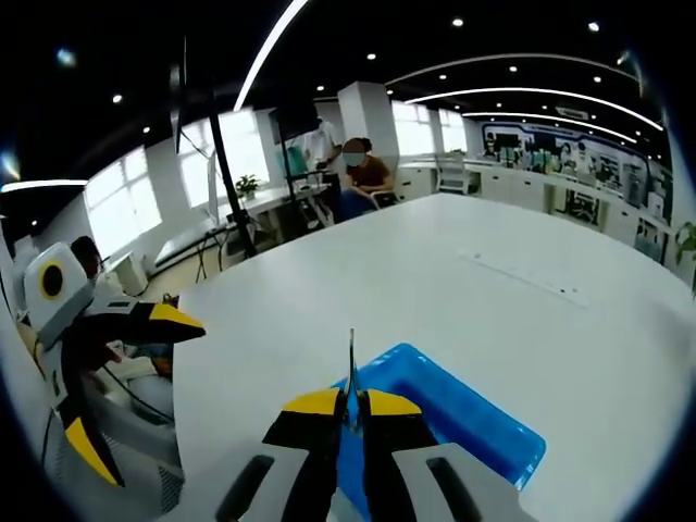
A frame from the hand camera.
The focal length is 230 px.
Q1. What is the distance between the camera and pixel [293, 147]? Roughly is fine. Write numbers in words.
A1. one hundred fifty-two centimetres

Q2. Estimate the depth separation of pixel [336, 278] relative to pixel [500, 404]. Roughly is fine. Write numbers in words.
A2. twenty-seven centimetres

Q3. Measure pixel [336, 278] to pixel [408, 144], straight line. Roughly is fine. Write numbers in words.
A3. five hundred fifteen centimetres

